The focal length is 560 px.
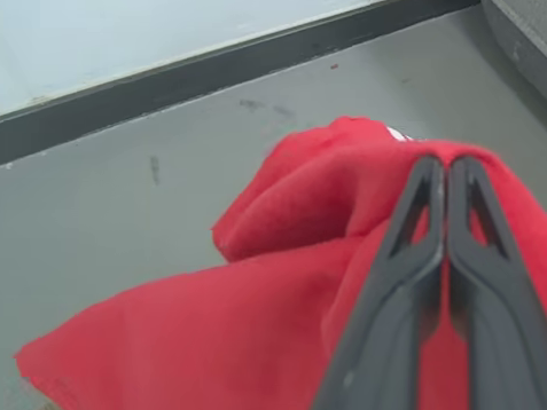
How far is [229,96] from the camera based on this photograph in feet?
1.887

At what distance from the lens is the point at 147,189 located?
1.732ft

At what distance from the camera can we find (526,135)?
551mm

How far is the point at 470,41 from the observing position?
60.8cm

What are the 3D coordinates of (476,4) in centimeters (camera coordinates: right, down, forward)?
(23.7, -24.3, 61.9)

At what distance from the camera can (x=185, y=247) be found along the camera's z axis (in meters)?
0.503

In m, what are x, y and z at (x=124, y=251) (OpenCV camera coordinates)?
(-0.114, 0.036, 0.502)

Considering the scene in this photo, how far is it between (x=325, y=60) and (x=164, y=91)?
164 mm

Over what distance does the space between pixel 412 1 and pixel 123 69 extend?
300 millimetres

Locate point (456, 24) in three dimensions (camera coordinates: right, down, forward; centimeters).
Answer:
(21.2, -21.5, 61.9)

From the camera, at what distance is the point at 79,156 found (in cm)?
54.4

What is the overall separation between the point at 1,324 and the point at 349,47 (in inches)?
15.60

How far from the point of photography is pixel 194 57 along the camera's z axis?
54.7cm

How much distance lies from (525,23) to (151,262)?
0.381 meters

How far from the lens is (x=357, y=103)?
0.570 m

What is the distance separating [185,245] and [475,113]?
1.035 ft

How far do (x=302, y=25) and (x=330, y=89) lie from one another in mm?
71

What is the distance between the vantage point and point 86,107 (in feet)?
1.759
